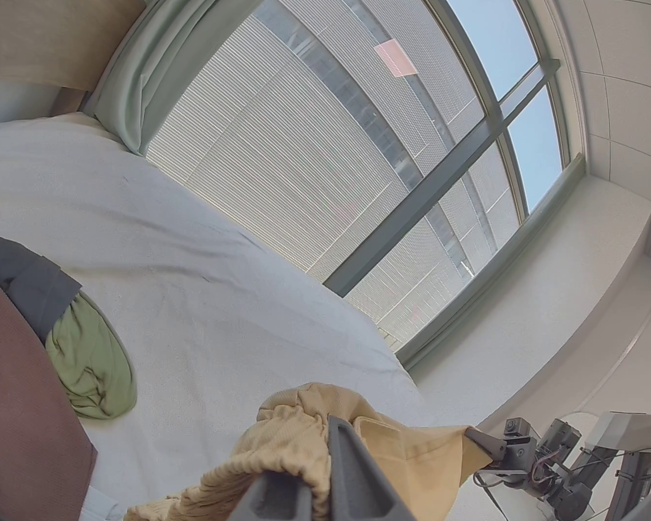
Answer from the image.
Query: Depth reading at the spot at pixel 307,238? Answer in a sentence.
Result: The spot at pixel 307,238 sits 1.46 meters from the camera.
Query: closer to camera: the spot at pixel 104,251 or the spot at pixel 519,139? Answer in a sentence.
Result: Checking the spot at pixel 104,251 against the spot at pixel 519,139, the one with less depth is the spot at pixel 104,251.
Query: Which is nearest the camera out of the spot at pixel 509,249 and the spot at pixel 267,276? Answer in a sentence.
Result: The spot at pixel 509,249 and the spot at pixel 267,276 differ in depth, and the closer of them is the spot at pixel 267,276.
